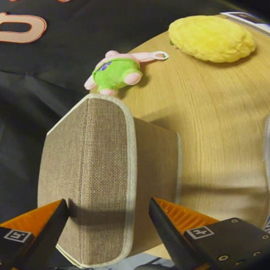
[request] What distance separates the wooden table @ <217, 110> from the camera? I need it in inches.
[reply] approx. 11 in
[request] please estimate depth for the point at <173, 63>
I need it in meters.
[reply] approx. 0.39 m
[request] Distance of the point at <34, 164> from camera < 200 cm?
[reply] yes
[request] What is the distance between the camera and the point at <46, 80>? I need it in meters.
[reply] approx. 0.92 m
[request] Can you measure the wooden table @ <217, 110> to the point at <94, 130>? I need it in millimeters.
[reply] approx. 235 mm
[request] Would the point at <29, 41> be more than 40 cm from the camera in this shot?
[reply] yes
